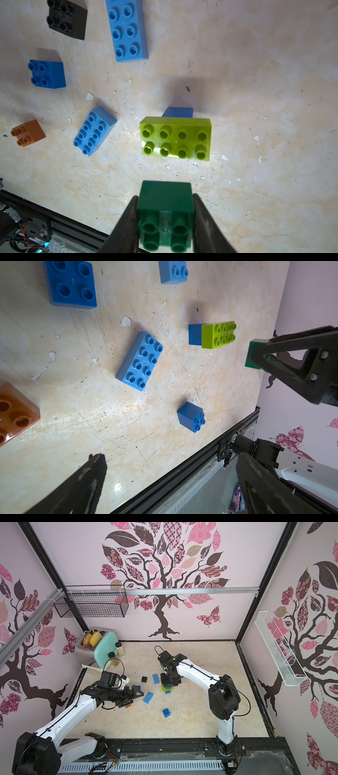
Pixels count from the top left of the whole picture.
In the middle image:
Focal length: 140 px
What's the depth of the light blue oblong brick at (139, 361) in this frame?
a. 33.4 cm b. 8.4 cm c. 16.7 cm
c

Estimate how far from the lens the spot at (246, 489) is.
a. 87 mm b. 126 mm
a

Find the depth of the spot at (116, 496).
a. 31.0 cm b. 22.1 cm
b

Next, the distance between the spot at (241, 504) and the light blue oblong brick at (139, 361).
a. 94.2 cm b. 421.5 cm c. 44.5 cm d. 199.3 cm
a

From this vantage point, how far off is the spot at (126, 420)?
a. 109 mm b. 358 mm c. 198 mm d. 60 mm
c

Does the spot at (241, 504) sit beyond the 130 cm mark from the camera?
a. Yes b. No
b

